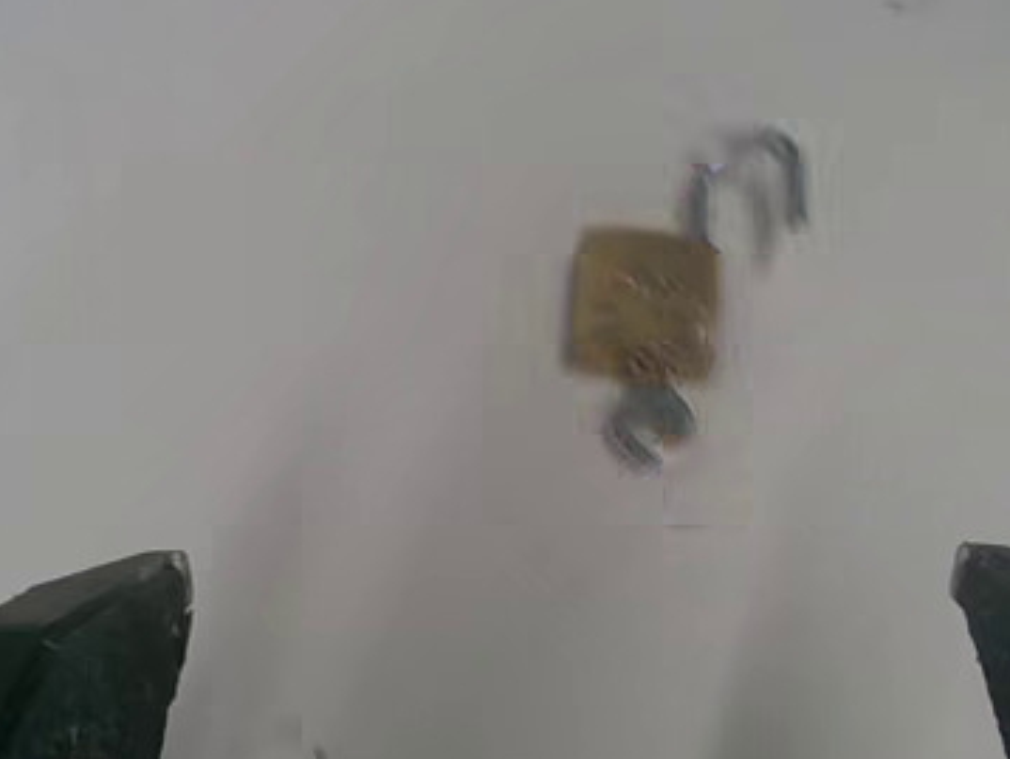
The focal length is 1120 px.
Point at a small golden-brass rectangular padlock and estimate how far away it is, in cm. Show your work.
Position in the image: (647, 283)
Edges: (574, 301), (717, 311)
Span in pixels = sqrt((717 - 574)^2 + (311 - 301)^2) = 143 px
True span ≈ 2.4 cm
Depth = focal length * true span / span in pixels = 1120 * 2.4 / 143 = 18.8 cm
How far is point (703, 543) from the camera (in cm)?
16.5
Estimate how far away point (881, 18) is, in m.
0.217
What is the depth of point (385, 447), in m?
0.173
